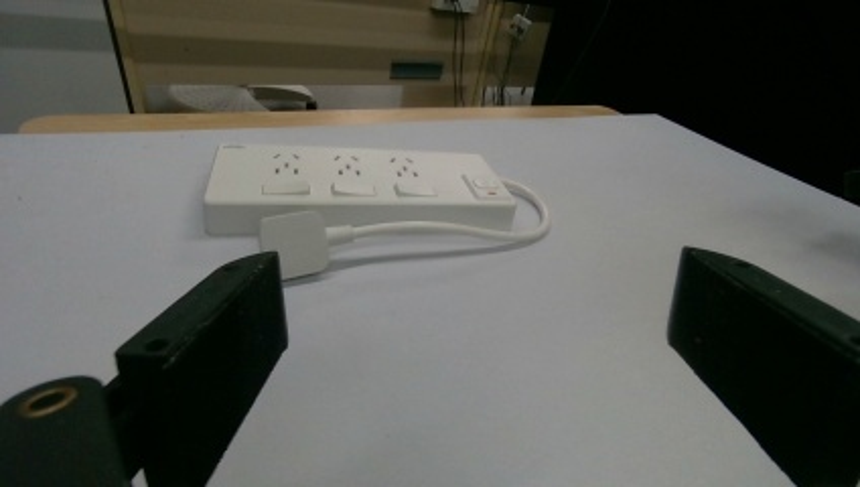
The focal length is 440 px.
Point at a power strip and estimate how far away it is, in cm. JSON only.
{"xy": [366, 187], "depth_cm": 30.7}
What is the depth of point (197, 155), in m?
0.358
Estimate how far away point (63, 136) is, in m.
0.344
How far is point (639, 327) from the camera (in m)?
0.275
